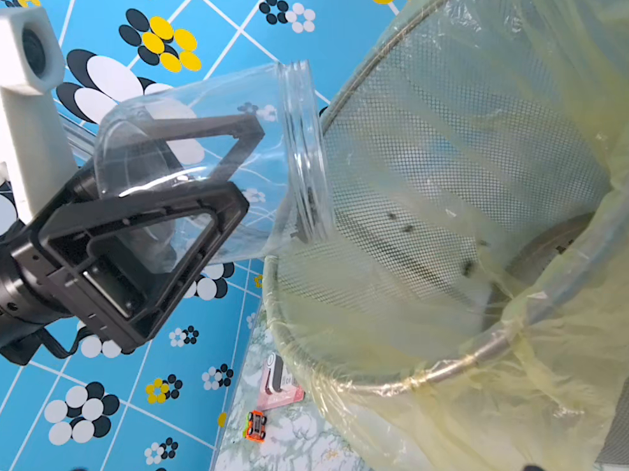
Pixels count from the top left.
How far is the surface at [315, 130] from where the picture was taken? Roughly is fine.
0.19 m or so.
How far from the surface at [378, 400] is the surface at [553, 145]? Roughly is fine.
I'd say 0.29 m.
Next, the distance between the surface at [626, 27] and the surface at [382, 97]. Roughly is fine.
0.19 m or so.
Where along the depth axis is the surface at [378, 400], counting from the camera? Roughly is fine.
Around 0.19 m.
How much larger is the depth of the surface at [144, 445] than that of the surface at [382, 97]? Roughly is fine.
Around 0.43 m, I think.
Work out how far the surface at [282, 455] is from the camera's viewpoint. Roughly is fine.
0.63 m from the camera.
What distance is the surface at [553, 145] from the camera at? Roughly is fine.
The camera is 0.38 m from the surface at [553, 145].
